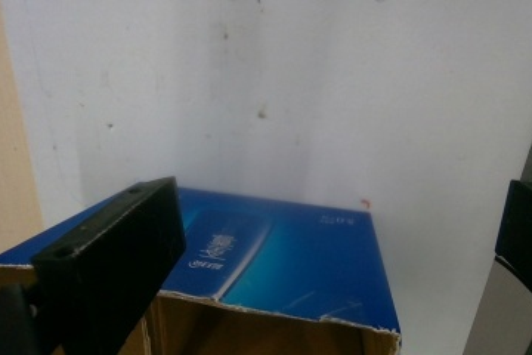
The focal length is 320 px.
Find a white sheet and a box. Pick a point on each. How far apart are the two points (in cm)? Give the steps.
White sheet: pixel (364, 111), depth ≈ 29.9 cm
Box: pixel (290, 259), depth ≈ 23.0 cm
Gap across the image ≈ 13.7 cm
Depth gap = 29.9 - 23.0 = 6.9 cm
Total distance = √(gap across the image² + depth gap²) = √(13.7² + 6.9²) = 15.3 cm
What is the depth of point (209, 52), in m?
0.291
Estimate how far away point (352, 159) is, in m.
0.314
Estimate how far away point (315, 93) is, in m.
0.297
